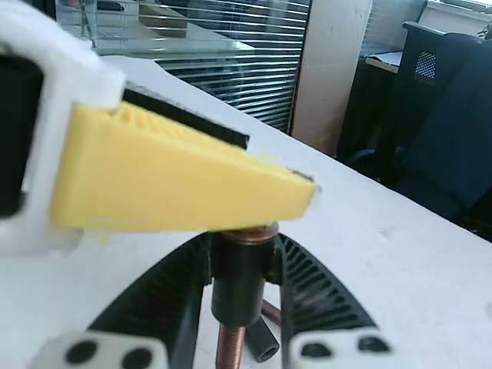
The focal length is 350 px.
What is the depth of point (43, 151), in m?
0.068
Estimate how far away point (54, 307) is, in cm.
23.4
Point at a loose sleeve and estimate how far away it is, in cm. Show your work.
Position in the image: (263, 343)
Edges: (248, 347), (272, 333)
Size in the image = √((272 − 248)² + (347 − 333)²) = 28 px
Physical size ≈ 1.9 cm
Depth = focal length × physical size / size in the image = 350 × 1.9 / 28 = 23.8 cm
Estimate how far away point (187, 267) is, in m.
0.108
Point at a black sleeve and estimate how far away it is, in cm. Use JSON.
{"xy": [240, 290], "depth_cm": 12.5}
